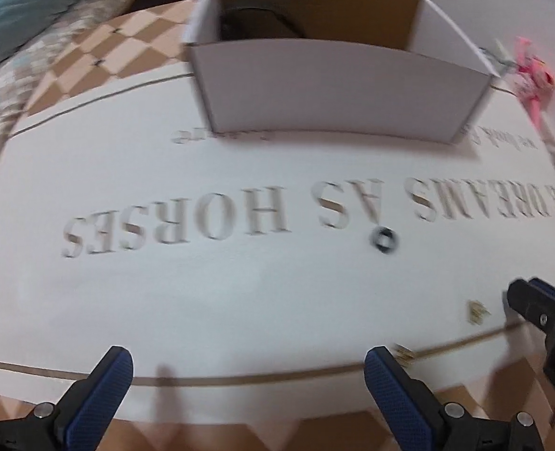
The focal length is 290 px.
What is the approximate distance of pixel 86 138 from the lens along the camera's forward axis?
7.46 inches

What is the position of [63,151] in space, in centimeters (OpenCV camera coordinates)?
(-17.1, -6.7, 18.6)

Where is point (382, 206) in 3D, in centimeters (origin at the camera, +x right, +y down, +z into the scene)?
(6.1, -1.2, 16.3)

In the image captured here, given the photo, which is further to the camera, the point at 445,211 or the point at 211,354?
the point at 445,211

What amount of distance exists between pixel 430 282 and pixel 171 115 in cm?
20.2

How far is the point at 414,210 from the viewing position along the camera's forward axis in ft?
0.532

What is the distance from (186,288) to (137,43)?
0.280 metres

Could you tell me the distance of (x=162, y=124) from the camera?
0.190 m

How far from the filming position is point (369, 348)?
13.1 cm

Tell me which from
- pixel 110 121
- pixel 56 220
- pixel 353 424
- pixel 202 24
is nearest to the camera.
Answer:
pixel 353 424

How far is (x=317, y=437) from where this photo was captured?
11.2 cm

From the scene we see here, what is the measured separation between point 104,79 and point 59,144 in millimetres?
83

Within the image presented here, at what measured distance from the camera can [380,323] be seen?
0.445 feet

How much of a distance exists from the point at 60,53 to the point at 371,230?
1.433 feet

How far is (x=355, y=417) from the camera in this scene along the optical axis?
0.116 meters

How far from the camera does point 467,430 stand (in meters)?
0.051

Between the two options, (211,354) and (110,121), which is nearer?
(211,354)

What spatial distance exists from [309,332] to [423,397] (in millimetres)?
71

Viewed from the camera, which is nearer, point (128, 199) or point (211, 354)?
point (211, 354)

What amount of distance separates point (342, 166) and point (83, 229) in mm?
168

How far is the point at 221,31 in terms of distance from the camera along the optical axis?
0.597ft

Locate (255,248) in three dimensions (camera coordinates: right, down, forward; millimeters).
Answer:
(-12, 12, 151)

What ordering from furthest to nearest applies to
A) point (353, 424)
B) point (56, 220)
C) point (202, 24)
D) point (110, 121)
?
point (110, 121), point (56, 220), point (202, 24), point (353, 424)
